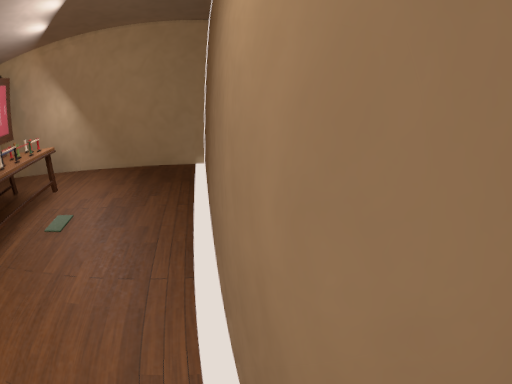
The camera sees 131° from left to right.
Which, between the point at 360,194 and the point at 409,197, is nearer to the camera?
the point at 409,197

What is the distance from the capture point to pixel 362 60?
105 mm

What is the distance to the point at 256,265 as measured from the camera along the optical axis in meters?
0.396

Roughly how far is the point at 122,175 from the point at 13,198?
267.8 cm

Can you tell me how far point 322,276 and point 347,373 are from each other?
0.085m

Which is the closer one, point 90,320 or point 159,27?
point 90,320

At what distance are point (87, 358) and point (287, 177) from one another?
1754 mm

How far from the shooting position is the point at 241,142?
485mm

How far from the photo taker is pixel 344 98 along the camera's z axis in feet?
0.422

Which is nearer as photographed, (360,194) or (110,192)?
(360,194)

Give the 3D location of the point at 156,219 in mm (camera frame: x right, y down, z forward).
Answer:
(-1268, 350, 2641)

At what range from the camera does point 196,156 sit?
4857mm

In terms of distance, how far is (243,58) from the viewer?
0.432m

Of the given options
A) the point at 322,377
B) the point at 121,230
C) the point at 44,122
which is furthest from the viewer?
the point at 44,122

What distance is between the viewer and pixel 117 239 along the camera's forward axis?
2163mm

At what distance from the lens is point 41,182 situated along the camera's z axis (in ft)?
11.286

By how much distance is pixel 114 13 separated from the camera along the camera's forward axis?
99.75 inches

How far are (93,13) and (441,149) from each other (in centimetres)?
479.6

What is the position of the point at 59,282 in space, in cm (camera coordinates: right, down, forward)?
(-185.3, 85.3, 140.3)

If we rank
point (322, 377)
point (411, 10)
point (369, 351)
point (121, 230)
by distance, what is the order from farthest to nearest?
point (121, 230)
point (322, 377)
point (369, 351)
point (411, 10)

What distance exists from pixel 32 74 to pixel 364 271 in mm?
6747

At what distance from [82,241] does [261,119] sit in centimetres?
273.2

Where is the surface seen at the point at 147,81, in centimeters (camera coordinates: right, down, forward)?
(-228.1, -232.3, 391.9)
